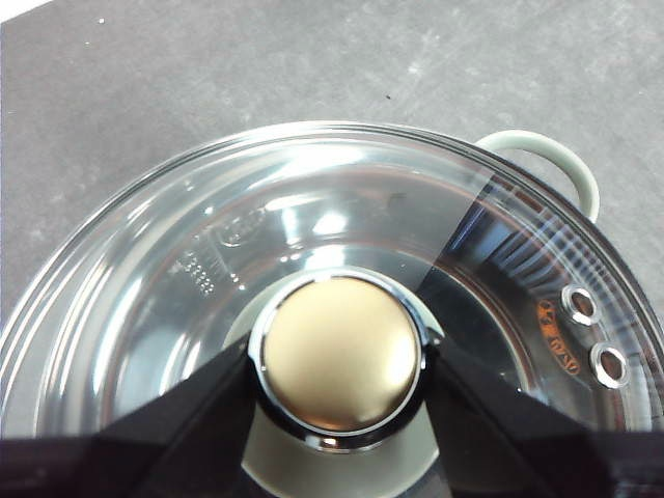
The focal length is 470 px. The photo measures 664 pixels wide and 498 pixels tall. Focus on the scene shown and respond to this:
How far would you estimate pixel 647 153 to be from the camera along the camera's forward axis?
1.263ft

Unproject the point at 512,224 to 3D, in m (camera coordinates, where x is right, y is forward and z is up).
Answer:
(0.073, 0.200, 0.011)

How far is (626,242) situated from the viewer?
0.35 m

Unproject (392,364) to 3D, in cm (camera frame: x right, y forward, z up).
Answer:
(1.2, 10.6, -2.6)

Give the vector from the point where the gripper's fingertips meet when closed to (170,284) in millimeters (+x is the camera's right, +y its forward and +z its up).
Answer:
(-68, 57, 13)

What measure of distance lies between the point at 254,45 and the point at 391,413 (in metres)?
0.41

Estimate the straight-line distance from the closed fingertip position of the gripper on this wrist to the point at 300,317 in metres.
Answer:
0.03

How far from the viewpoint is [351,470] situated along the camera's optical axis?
11.5 centimetres

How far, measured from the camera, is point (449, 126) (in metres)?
0.40

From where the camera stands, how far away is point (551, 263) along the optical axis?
0.646ft

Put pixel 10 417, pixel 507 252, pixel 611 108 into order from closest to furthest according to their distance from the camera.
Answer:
pixel 10 417
pixel 507 252
pixel 611 108

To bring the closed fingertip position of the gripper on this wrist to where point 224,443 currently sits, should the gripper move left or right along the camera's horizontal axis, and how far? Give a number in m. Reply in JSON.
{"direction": "left", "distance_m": 0.024}

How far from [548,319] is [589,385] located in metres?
0.03

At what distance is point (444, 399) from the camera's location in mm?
105

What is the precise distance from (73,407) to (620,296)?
21.0 cm

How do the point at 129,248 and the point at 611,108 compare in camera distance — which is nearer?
the point at 129,248

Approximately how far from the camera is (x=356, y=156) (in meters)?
0.20

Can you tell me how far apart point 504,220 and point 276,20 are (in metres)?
0.34

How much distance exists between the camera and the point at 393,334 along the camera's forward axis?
11.0 cm

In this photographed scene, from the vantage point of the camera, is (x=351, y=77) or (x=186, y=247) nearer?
(x=186, y=247)

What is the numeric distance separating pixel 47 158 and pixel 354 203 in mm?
301

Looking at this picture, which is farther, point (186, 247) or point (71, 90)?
point (71, 90)

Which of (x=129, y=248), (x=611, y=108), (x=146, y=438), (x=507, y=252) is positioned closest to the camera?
(x=146, y=438)

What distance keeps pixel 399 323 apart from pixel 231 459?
4.8cm

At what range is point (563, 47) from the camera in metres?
0.43

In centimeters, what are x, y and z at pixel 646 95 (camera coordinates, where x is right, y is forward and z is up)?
(26.6, 40.9, 13.3)

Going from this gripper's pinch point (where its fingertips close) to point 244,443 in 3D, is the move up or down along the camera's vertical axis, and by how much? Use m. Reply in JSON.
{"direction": "down", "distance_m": 0.019}
